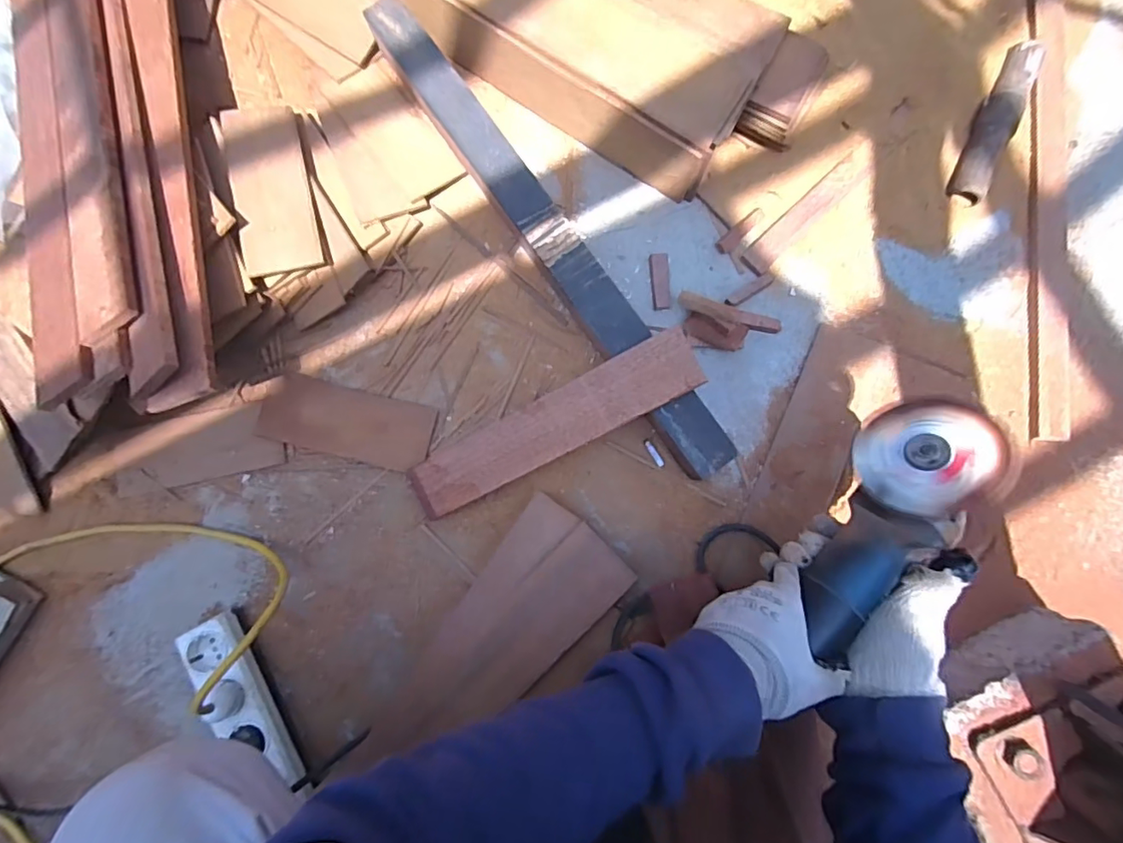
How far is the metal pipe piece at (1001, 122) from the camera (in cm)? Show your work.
Edges: (1033, 40), (961, 198)
Actual size ~ 19.2 cm
Size in pixels = sqrt((1033 - 961)**2 + (198 - 40)**2) = 174 px
Focal length ~ 530 px
Distance from the camera = focal length * actual size / size in pixels = 530 * 19.2 / 174 = 58.5 cm
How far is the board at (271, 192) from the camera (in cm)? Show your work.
Edges: (254, 108), (287, 272)
Actual size ~ 18.6 cm
Size in pixels = sqrt((287 - 254)**2 + (272 - 108)**2) = 167 px
Distance from the camera = focal length * actual size / size in pixels = 530 * 18.6 / 167 = 59.0 cm
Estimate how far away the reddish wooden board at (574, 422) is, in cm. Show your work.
Edges: (418, 497), (693, 352)
Actual size ~ 32.4 cm
Size in pixels = sqrt((693 - 418)**2 + (497 - 352)**2) = 311 px
Distance from the camera = focal length * actual size / size in pixels = 530 * 32.4 / 311 = 55.2 cm
